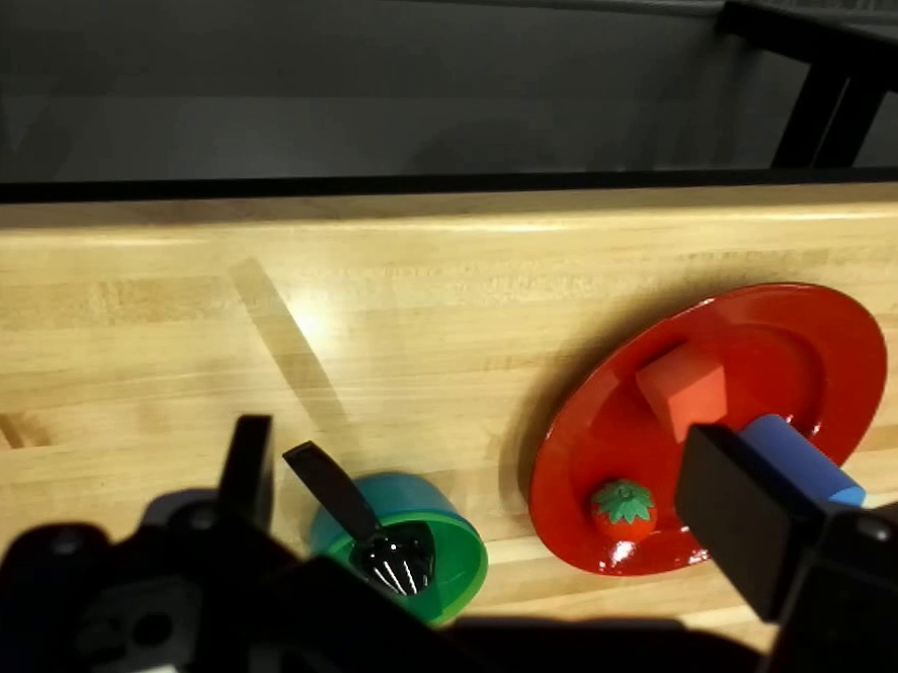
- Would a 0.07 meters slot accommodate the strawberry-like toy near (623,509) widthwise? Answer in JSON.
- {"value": true}
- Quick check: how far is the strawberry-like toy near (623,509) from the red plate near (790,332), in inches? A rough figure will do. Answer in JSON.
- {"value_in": 6}
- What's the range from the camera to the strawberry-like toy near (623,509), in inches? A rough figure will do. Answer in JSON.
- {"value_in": 21}
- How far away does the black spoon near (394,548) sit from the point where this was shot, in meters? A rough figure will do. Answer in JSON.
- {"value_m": 0.46}
